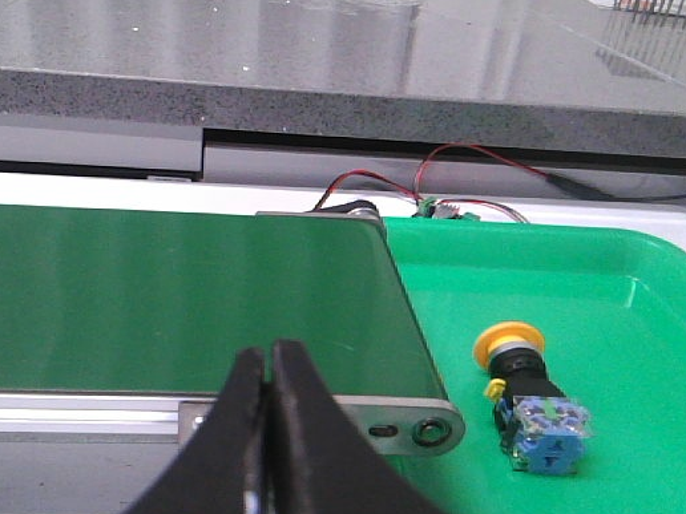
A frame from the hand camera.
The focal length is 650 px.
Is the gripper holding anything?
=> No, it doesn't appear to be holding anything.
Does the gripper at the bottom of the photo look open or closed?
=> It looks closed
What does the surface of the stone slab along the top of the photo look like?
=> It is grey and speckled, with a shiny top.
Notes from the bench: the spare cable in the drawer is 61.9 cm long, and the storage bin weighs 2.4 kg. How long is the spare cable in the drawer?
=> 61.9 cm
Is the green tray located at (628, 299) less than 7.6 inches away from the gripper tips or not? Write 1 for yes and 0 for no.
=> 0
